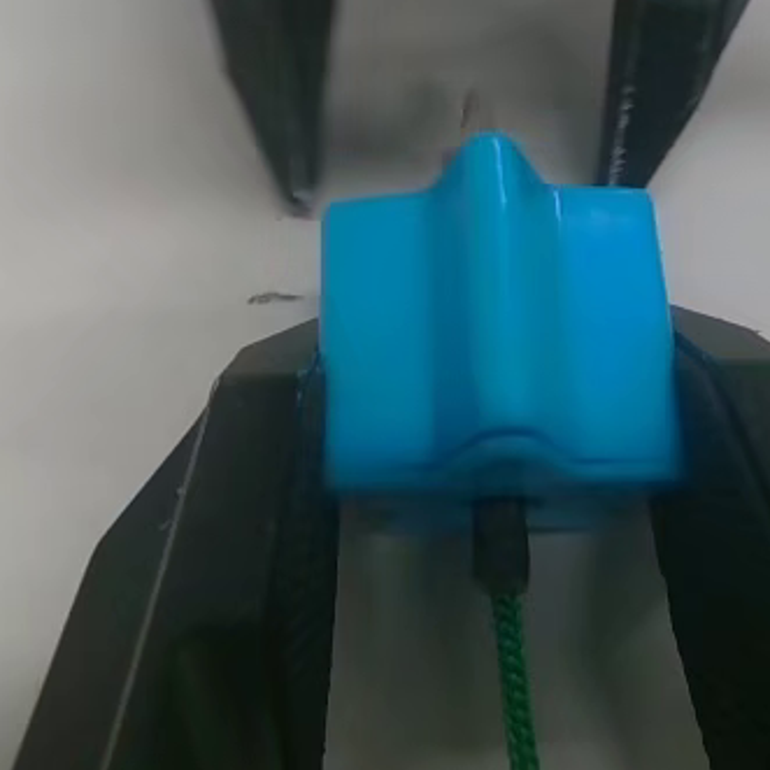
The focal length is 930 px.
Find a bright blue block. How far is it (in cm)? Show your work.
Location: (494, 298)
Opposite edges: (489, 135), (503, 493)
Size in the image = √((503 − 489)² + (493 − 135)²) = 358 px
Physical size ≈ 3.1 cm
Depth = focal length × physical size / size in the image = 930 × 3.1 / 358 = 8.1 cm
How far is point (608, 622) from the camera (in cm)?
9.1
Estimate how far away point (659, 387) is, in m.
0.08
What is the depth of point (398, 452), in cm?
7.6
